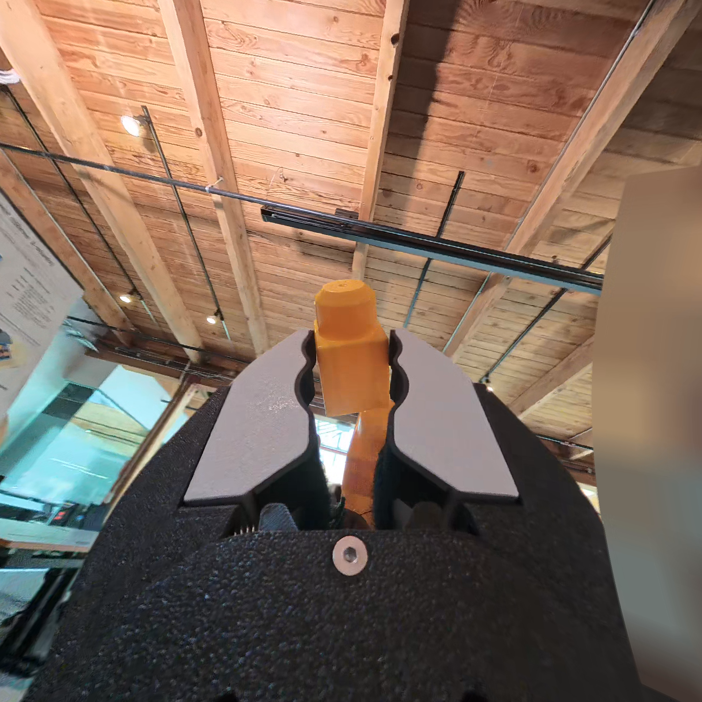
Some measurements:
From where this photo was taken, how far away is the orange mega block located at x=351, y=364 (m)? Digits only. 0.13
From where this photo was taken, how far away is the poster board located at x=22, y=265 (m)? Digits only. 0.42
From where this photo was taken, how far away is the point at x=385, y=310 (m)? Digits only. 3.37
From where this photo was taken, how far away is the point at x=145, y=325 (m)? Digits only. 4.90
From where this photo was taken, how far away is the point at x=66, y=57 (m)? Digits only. 2.16
